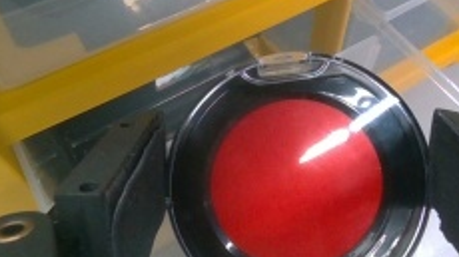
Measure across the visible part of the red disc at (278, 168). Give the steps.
Real size ≈ 3.4 cm
Edges: (234, 124), (354, 243)
Size in the image = sqrt((354 - 234)^2 + (243 - 124)^2) = 169 px
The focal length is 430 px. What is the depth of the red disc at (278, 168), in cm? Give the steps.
Distance = focal length * real size / size in the image = 430 * 3.4 / 169 = 8.7 cm
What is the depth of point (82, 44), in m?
0.11
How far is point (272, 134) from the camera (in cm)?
8.7
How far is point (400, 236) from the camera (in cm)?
8.7
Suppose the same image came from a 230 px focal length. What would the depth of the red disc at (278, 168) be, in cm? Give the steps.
Distance = focal length * real size / size in the image = 230 * 3.4 / 169 = 4.6 cm
